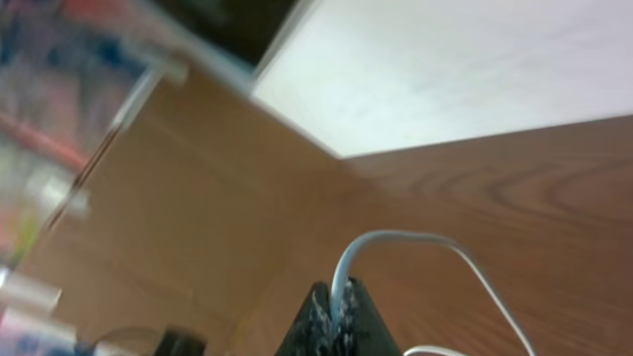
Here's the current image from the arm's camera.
I'd like to know the distance between pixel (449, 103) and pixel (366, 85). Report lengths in centimetres. Use a full sentence.
The actual distance between pixel (449, 103) and pixel (366, 85) is close to 16.0 cm.
I'm trying to tell which is farther from the camera, pixel (461, 123) or pixel (201, 166). Use a full sentence.
Between pixel (201, 166) and pixel (461, 123), the one that lies farther from the camera is pixel (201, 166).
How far away from the viewer does pixel (79, 253) sit (centimetres)? Use a full sentence.
Along the camera's viewing axis, pixel (79, 253) is 101.4 cm out.
Which is farther away in this picture, pixel (366, 85) or pixel (449, 103)? Use a full sentence.
Comparing how far pixel (366, 85) and pixel (449, 103) are from the camera, the farther is pixel (366, 85).
depth of pixel (481, 348)
Report lengths in centimetres. Use a full sentence.
Pixel (481, 348) sits 41.3 cm from the camera.
Depth to pixel (416, 167), please. Report lengths in centimetres. Use a full sentence.
The camera sees pixel (416, 167) at a depth of 76.5 cm.
What distance separates pixel (416, 167) from pixel (79, 253) (centimetres)? Use a full sentence.
Pixel (416, 167) and pixel (79, 253) sit about 91.6 cm from each other.
Estimate the distance that separates pixel (481, 348) and pixel (461, 123). Report lengths in centimetres. Use a full sentence.
Pixel (481, 348) and pixel (461, 123) are 36.1 cm apart.
